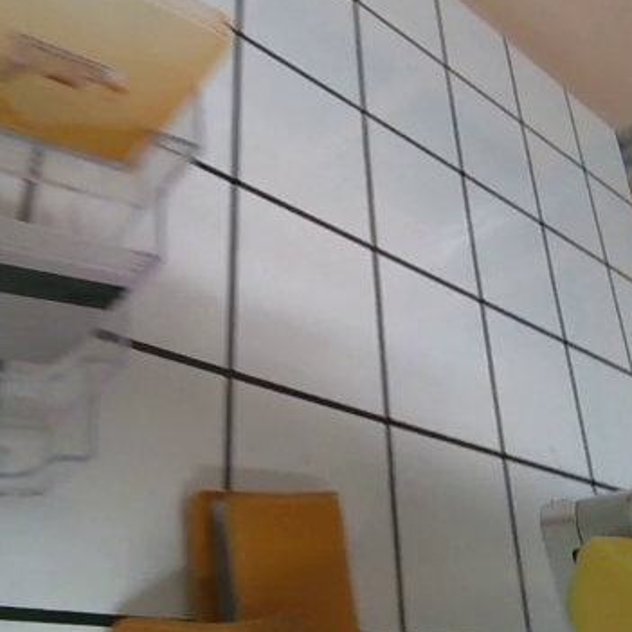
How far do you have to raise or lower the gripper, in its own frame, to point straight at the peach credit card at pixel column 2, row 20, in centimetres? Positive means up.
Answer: 6.0
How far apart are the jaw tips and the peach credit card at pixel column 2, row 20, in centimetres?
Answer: 13.2
